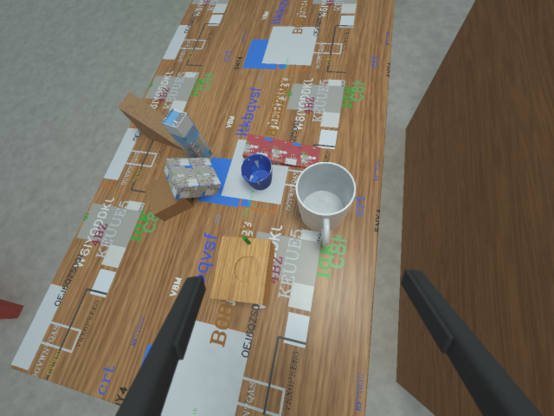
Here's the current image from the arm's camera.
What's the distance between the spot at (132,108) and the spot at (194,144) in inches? 6.4 in.
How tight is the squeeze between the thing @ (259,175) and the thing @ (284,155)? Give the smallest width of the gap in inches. 0.6 in.
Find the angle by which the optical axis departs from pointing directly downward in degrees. 22 degrees.
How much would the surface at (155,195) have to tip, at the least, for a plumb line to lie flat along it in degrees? 90 degrees.
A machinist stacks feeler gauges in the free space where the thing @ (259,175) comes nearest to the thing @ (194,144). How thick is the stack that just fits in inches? 4.0 in.
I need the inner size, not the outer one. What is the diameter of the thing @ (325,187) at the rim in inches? 3.4 in.
